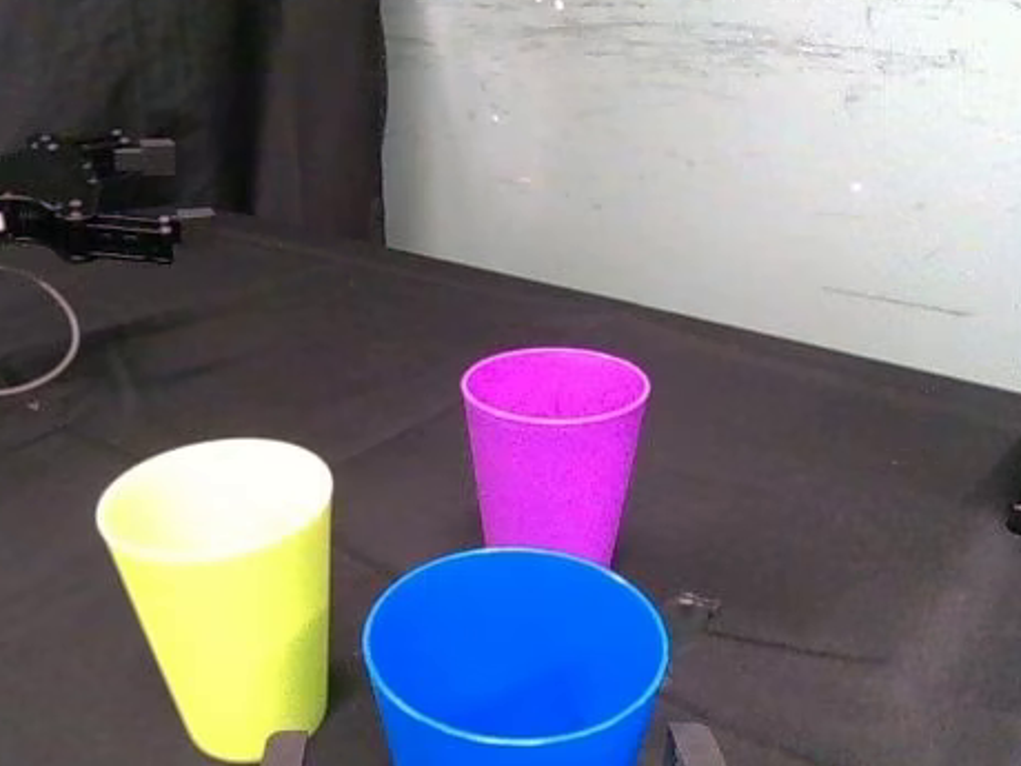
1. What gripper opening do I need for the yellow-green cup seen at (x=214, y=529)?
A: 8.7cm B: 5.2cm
B
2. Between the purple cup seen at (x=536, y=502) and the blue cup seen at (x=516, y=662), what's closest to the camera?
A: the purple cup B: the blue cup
B
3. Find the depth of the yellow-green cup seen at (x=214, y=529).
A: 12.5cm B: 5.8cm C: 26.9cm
C
